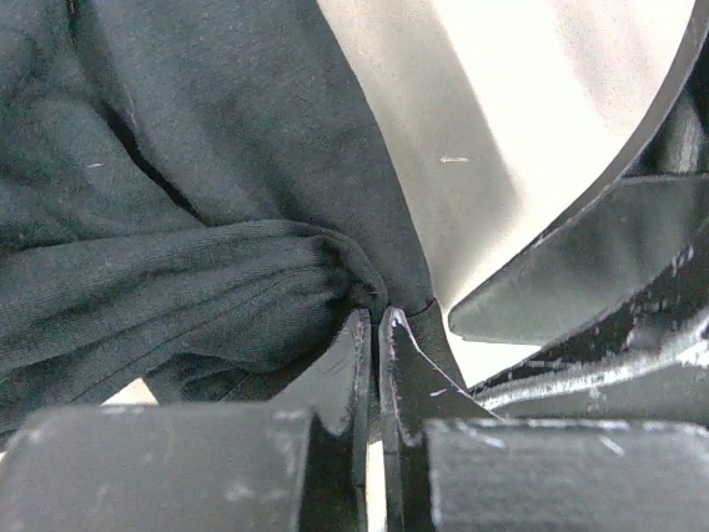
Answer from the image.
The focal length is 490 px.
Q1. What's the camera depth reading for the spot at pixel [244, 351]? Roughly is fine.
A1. About 132 millimeters.

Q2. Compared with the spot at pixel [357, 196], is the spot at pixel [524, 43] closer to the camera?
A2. Nope.

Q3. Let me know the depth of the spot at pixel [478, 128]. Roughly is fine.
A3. About 177 millimeters.

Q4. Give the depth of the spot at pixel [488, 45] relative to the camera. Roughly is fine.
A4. About 174 millimeters.

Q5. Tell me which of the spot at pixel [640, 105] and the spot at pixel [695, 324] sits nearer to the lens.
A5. The spot at pixel [695, 324].

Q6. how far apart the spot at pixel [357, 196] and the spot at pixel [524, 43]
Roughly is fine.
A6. About 96 millimeters.

